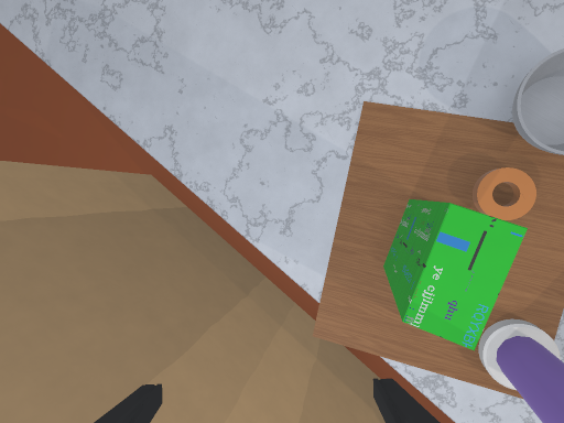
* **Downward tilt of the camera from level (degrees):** 77
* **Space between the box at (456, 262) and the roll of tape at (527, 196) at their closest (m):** 0.032
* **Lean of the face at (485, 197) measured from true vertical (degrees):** 90
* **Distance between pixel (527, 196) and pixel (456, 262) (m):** 0.248
